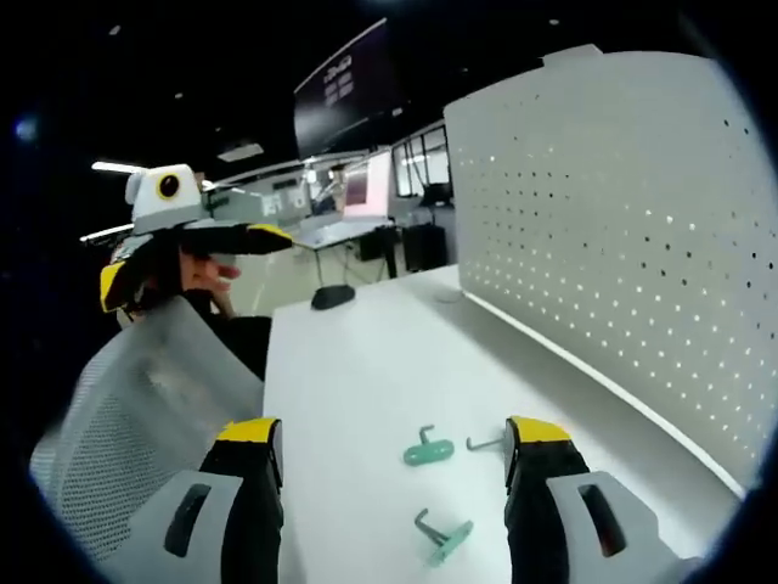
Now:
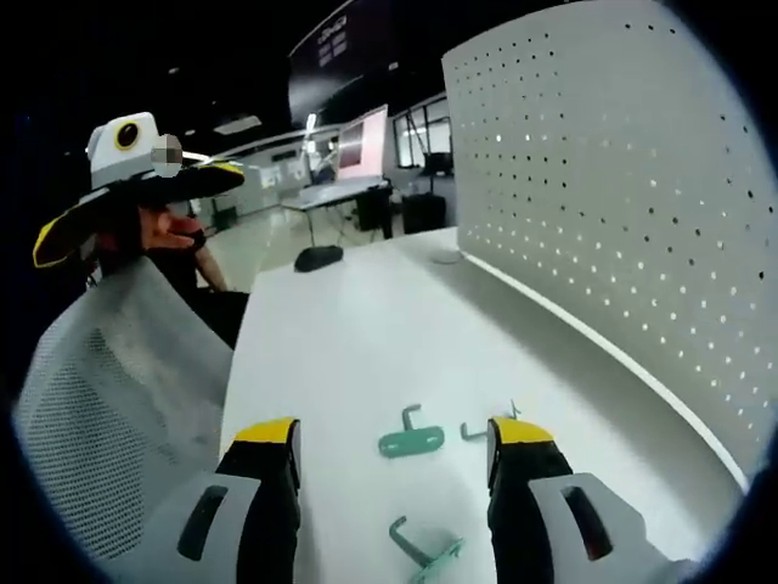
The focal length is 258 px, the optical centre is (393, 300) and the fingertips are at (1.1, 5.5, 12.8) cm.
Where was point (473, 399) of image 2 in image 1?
[476, 419]
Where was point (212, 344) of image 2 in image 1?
[242, 377]
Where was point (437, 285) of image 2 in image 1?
[441, 322]
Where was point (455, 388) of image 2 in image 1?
[461, 411]
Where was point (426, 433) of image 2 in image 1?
[439, 445]
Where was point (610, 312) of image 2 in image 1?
[607, 351]
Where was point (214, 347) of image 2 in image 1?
[245, 379]
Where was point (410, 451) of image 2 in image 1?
[427, 460]
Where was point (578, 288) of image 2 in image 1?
[577, 331]
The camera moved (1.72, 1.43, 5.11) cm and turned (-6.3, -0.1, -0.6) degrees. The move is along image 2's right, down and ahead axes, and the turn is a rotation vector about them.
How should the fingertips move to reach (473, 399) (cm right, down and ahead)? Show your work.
Match in image 1: (476, 419)
Lens distortion: too large to triangulate
Depth ≈ 18.9 cm
Right of the camera ≈ 6.4 cm
Down from the camera ≈ 8.0 cm
From the fingertips = (right, down, depth) − fingertips = (6.4, 8.0, 18.9) − (1.1, 5.5, 12.8) = (5.3, 2.5, 6.1) cm
Between the fingers? no
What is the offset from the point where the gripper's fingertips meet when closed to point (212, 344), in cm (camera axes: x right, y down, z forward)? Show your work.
Match in image 1: (242, 377)
Lens distortion: too large to triangulate
Depth ≈ 25.5 cm
Right of the camera ≈ -22.1 cm
Down from the camera ≈ 5.4 cm
From the fingertips = (right, down, depth) − fingertips = (-22.1, 5.4, 25.5) − (1.1, 5.5, 12.8) = (-23.2, -0.1, 12.7) cm
Between the fingers? no
